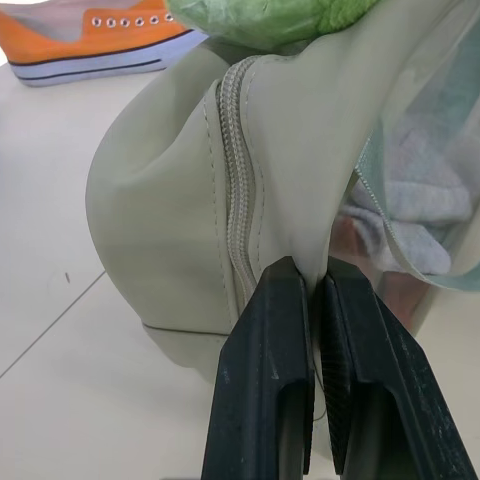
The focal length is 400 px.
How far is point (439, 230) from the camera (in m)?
0.211
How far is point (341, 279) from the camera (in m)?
0.081
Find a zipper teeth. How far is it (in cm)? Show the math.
Location: (241, 180)
Edge pixels: (236, 273), (238, 63)
Apparent size = √((238 - 236)² + (273 - 63)²) = 210 px
Real size ≈ 5.7 cm
Distance = focal length × real size / apparent size = 400 × 5.7 / 210 = 10.9 cm
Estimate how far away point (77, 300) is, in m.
0.252
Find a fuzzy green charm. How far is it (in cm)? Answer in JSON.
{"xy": [267, 25], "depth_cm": 10.9}
